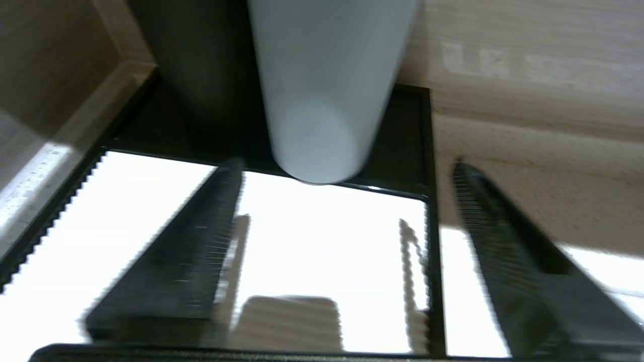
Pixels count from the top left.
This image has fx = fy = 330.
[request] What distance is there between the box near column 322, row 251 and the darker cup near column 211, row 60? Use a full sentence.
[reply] From the box near column 322, row 251 to the darker cup near column 211, row 60 it is 116 millimeters.
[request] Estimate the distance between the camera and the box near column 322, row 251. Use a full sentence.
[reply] Relative to the camera, the box near column 322, row 251 sits at a depth of 166 millimeters.
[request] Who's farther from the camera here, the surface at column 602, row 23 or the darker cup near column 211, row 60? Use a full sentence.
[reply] Depth comparison of the surface at column 602, row 23 and the darker cup near column 211, row 60: the farther is the surface at column 602, row 23.
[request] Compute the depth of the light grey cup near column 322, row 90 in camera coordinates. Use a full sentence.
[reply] Seen from the camera, the light grey cup near column 322, row 90 lies at a depth of 143 millimeters.
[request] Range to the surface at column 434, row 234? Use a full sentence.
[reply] The surface at column 434, row 234 has a depth from the camera of 177 millimeters.
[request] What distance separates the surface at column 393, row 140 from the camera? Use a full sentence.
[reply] The distance between the lens and the surface at column 393, row 140 is 218 millimeters.
